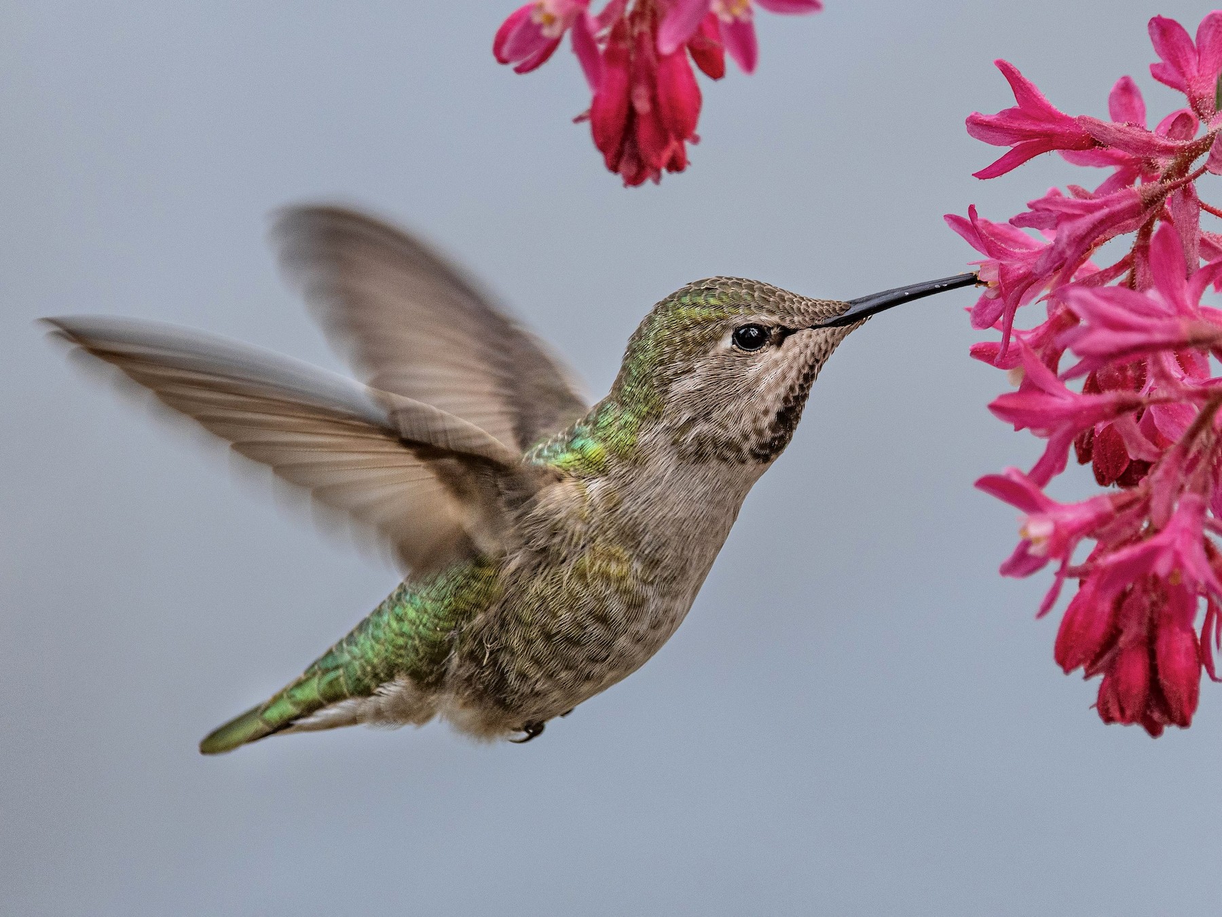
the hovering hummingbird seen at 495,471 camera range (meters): 0.202
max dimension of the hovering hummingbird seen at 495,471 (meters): 0.098
